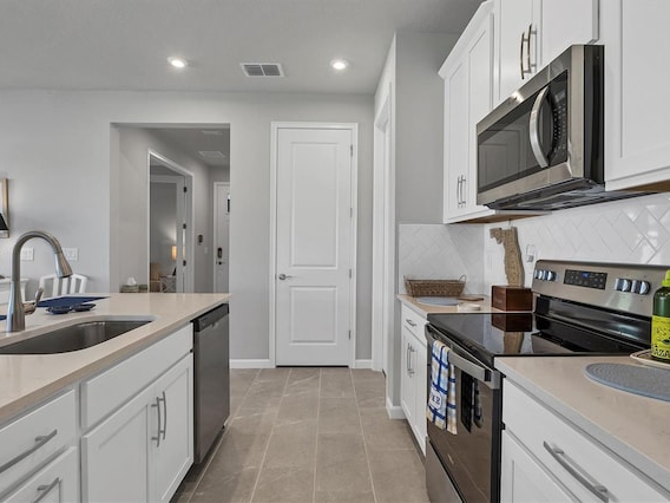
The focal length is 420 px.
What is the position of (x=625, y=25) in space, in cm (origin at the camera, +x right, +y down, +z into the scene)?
(78, -60, 112)

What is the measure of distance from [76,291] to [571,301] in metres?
4.08

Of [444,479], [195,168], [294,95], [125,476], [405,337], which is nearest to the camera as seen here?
[125,476]

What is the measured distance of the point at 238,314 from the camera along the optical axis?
402 centimetres

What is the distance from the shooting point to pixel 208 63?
3360 mm

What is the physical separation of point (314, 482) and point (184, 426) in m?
0.71

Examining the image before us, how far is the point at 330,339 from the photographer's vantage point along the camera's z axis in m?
4.04

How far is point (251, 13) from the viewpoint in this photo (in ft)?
8.71

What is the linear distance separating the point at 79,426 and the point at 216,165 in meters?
6.41

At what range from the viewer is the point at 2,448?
0.83 metres

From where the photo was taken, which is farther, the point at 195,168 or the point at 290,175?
the point at 195,168

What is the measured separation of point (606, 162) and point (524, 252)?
3.72 feet

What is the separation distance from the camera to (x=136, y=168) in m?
4.57

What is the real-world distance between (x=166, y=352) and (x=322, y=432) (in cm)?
133

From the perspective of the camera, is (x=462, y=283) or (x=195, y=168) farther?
(x=195, y=168)

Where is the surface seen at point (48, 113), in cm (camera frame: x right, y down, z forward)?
(-271, -130, 396)

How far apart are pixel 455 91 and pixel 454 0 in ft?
1.72

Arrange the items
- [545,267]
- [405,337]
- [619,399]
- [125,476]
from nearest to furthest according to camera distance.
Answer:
[619,399] < [125,476] < [545,267] < [405,337]

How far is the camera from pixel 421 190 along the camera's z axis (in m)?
2.84

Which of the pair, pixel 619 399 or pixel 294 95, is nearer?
pixel 619 399

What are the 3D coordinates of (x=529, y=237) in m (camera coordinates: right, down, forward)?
(1.04, -0.07, 2.23)

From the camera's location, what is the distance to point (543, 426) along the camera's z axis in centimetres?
96

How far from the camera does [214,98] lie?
13.0ft
